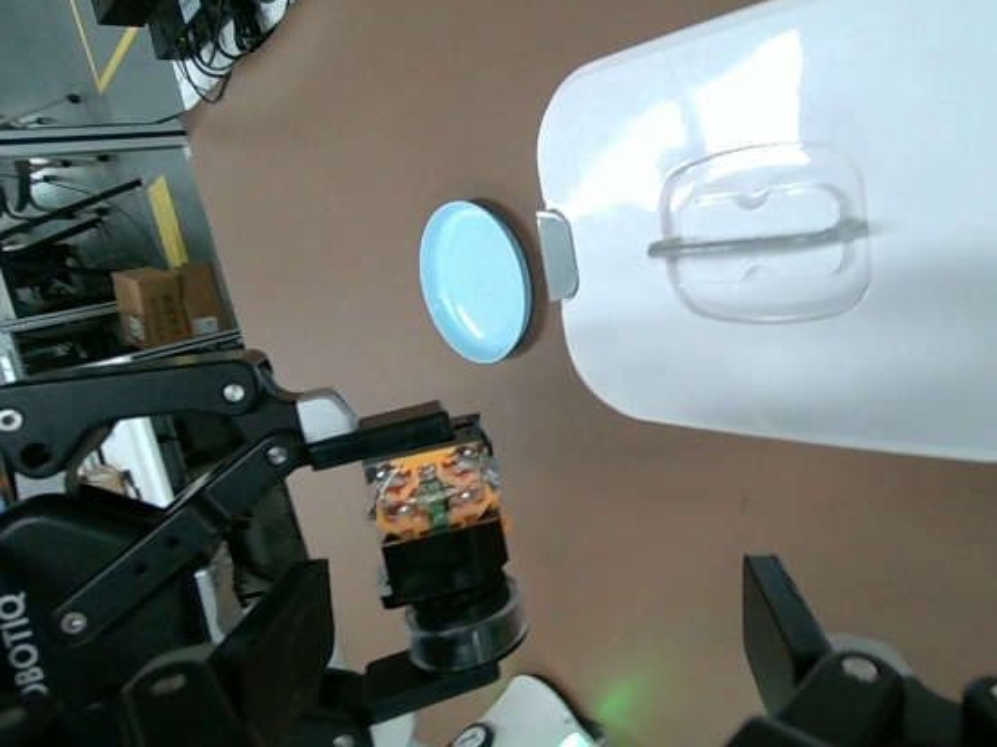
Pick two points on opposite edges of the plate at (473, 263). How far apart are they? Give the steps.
Physical span ≈ 18.4 cm
Edge pixels: (455, 201), (495, 360)
Span in pixels = √((495 − 455)² + (360 − 201)²) = 164 px
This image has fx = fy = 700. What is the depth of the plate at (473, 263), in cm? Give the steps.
Distance = focal length × physical span ÷ span in pixels = 700 × 18.4 ÷ 164 = 78.5 cm
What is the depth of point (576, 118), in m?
0.459
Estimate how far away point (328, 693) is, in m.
0.213
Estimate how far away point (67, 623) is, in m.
0.187
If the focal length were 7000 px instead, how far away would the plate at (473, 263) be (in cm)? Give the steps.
Distance = focal length × physical span ÷ span in pixels = 7000 × 18.4 ÷ 164 = 785.4 cm
